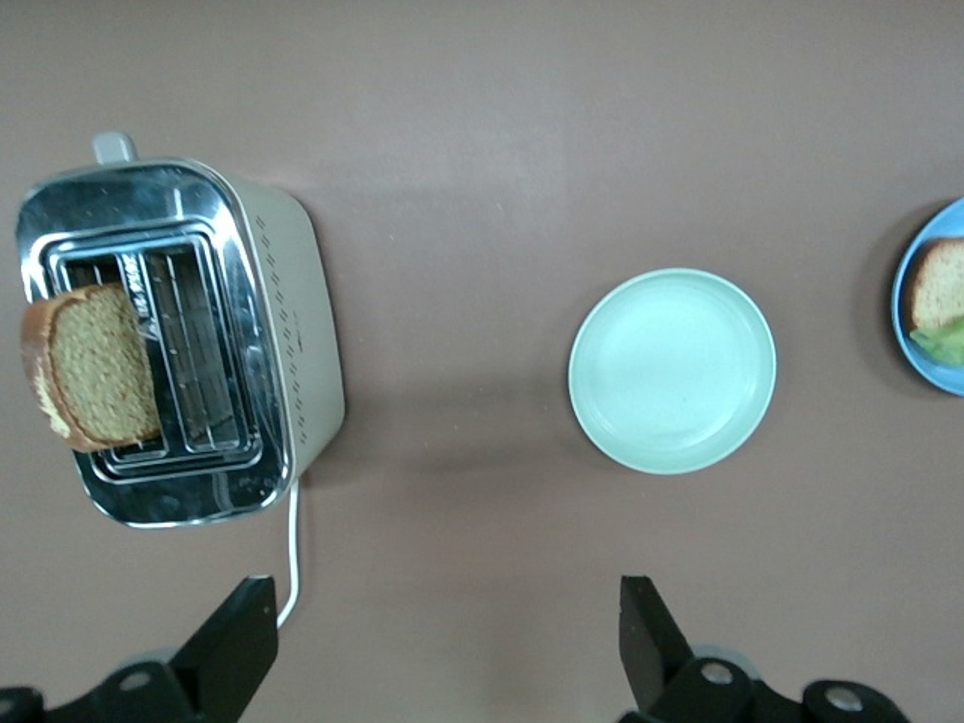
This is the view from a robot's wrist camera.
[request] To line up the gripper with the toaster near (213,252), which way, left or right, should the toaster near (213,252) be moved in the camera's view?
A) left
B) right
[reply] B
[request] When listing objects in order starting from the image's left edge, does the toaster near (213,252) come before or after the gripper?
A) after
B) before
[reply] B
